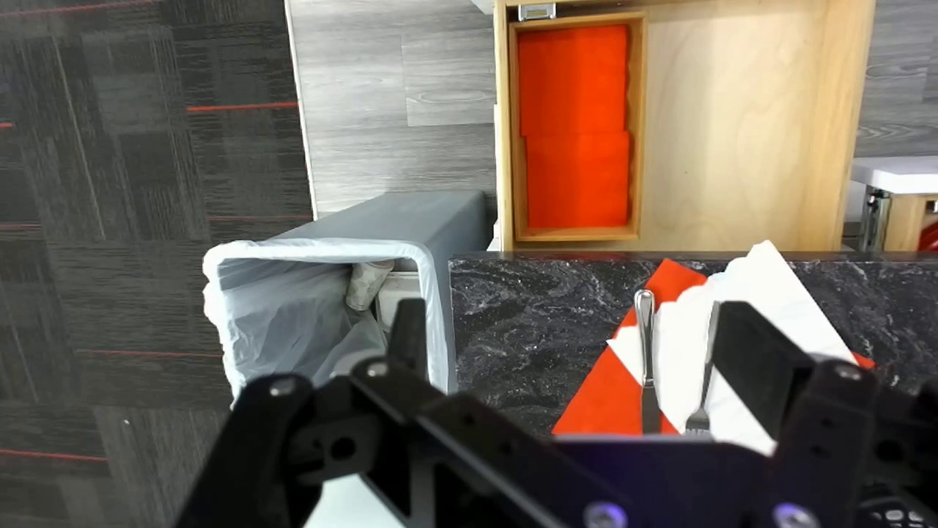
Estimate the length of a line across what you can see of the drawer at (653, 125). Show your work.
True size ≈ 38.1 cm
Edges: (496, 125), (857, 125)
Size in the image = 857 - 496 = 361 px
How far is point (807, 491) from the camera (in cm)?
7.4
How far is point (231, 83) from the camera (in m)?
1.480
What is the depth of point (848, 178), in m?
0.580
